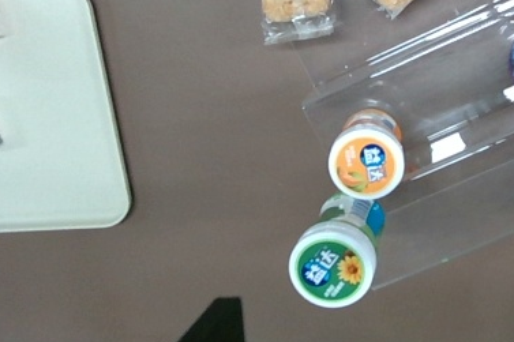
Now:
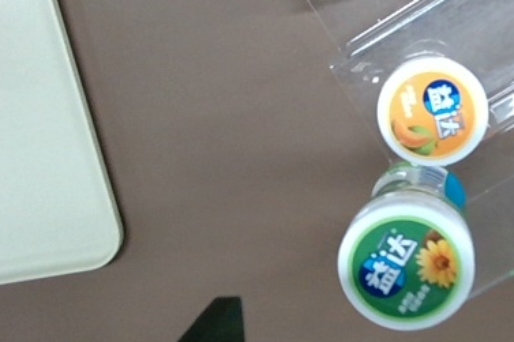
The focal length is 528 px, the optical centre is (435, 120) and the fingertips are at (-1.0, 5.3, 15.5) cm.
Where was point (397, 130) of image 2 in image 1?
[340, 173]
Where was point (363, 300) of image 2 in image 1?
[303, 286]
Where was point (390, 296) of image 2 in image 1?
[319, 286]
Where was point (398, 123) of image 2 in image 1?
[342, 169]
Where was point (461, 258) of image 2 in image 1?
[365, 268]
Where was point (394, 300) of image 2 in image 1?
[322, 288]
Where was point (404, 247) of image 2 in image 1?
[330, 257]
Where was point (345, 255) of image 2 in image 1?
[294, 258]
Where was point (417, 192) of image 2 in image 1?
[345, 223]
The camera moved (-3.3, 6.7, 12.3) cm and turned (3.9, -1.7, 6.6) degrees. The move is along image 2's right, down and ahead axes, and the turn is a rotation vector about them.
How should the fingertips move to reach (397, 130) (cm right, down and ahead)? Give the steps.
Same point in image 1: (340, 173)
Lens distortion: small
Without the rotation = (340, 173) rotated by (-3.9, 1.7, -6.6) degrees = (364, 219)
Shift in y = 219 - 130 = 89 px
Pixels from centre = 219 - 120 = 99 px
Depth = (focal length * move down - pixels from centre * move ahead) / shift = (528 * 6.7 - 99 * 12.3) / 89 = (3537.6 - 1217.7) / 89 = 2319.9 / 89 = 26.1 cm
Right of the camera = (x - centre x) * depth / focal length = (397 - 435) * 26.1 / 528 = -1.9 cm
Down from the camera = (y - centre y) * depth / focal length = (130 - 120) * 26.1 / 528 = 0.5 cm
Offset = (right, down, depth) - fingertips = (-1.9, 0.5, 26.1) - (-1.0, 5.3, 15.5) = (-0.9, -4.8, 10.6) cm
Between the fingers? no
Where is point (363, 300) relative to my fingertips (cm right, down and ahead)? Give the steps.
Same point in image 1: (303, 286)
Lens distortion: small
Without the rotation = (303, 286) rotated by (-3.9, 1.7, -6.6) degrees = (339, 339)
Shift in y = 339 - 300 = 39 px
Pixels from centre = 339 - 120 = 219 px
Depth = (focal length * move down - pixels from centre * move ahead) / shift = (528 * 6.7 - 219 * 12.3) / 39 = (3537.6 - 2693.7) / 39 = 843.9 / 39 = 21.6 cm
Right of the camera = (x - centre x) * depth / focal length = (363 - 435) * 21.6 / 528 = -2.9 cm
Down from the camera = (y - centre y) * depth / focal length = (300 - 120) * 21.6 / 528 = 7.4 cm
Offset = (right, down, depth) - fingertips = (-2.9, 7.4, 21.6) - (-1.0, 5.3, 15.5) = (-1.9, 2.1, 6.1) cm
Between the fingers? no
